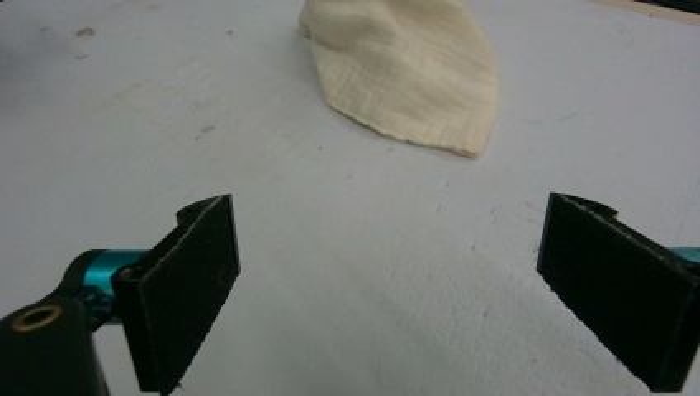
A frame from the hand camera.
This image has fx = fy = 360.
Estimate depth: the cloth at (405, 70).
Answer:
22.7cm
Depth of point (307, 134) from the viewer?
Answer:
23.8cm
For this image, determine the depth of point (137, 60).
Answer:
31.8cm
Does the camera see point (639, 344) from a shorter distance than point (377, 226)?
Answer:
Yes
